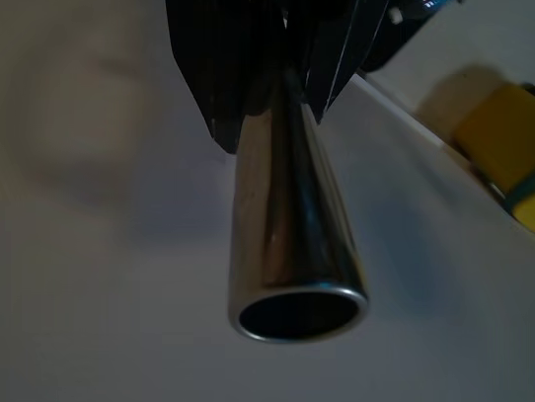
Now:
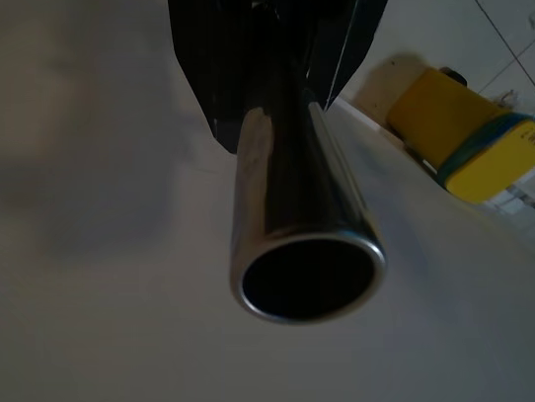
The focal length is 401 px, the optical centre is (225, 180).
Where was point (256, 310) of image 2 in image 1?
on the gripper
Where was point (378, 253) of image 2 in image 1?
on the gripper
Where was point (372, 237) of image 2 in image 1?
on the gripper
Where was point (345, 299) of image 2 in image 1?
on the gripper
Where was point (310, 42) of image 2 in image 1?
on the gripper
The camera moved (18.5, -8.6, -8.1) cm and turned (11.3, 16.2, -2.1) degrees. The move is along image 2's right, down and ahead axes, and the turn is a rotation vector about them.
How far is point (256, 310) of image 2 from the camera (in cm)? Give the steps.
In image 1: it moves with the camera, so can't triangulate
Estimated depth ≈ 6.5 cm
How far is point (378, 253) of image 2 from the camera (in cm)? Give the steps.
In image 1: it moves with the camera, so can't triangulate
Estimated depth ≈ 6.1 cm
